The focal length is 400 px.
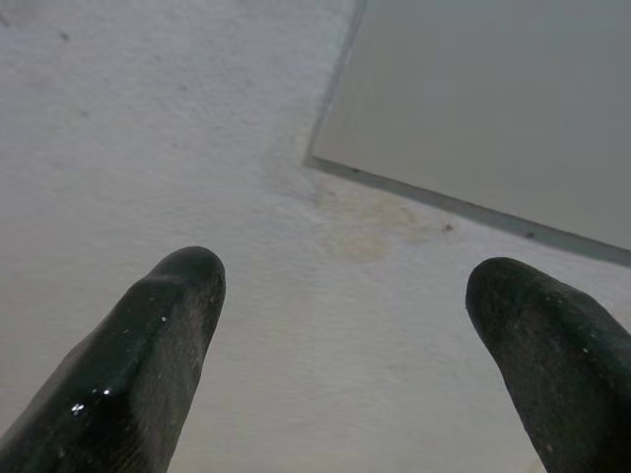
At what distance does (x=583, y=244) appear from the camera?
0.24 metres

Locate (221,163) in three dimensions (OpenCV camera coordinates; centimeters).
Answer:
(-4.9, -3.8, 20.5)

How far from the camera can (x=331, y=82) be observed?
0.19 m

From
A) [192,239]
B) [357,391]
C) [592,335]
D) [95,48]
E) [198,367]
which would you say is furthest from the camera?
[357,391]

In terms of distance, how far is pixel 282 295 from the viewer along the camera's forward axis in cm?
24.7

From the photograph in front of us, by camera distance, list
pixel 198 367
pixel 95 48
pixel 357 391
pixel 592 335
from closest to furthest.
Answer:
pixel 592 335 → pixel 198 367 → pixel 95 48 → pixel 357 391

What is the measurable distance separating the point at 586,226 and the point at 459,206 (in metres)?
0.08

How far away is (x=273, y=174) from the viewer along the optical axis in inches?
8.26

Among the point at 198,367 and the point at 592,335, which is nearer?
the point at 592,335

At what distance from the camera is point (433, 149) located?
0.671ft

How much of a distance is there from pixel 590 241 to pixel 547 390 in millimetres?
209

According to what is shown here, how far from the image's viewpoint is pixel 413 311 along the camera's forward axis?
0.850 feet

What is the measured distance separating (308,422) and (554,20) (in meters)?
0.29

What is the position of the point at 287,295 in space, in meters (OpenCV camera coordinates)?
(-0.019, 0.036, 0.247)

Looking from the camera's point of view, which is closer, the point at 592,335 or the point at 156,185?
the point at 592,335

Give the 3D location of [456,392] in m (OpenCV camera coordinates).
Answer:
(0.104, 0.117, 0.298)

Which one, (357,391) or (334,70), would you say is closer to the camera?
(334,70)

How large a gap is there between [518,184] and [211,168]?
0.16 metres

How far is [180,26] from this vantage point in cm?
17.5

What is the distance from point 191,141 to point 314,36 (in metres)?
0.08

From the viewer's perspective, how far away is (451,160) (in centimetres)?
20.7

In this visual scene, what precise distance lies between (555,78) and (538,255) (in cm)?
10.4

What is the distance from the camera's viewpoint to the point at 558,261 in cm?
24.6
